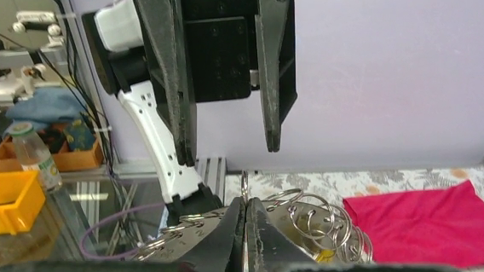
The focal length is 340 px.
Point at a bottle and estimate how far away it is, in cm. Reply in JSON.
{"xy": [33, 153], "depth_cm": 72.7}
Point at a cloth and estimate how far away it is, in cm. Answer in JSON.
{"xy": [52, 105], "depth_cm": 95.4}
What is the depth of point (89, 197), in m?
0.78
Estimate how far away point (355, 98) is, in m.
0.80
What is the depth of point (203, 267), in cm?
7.4
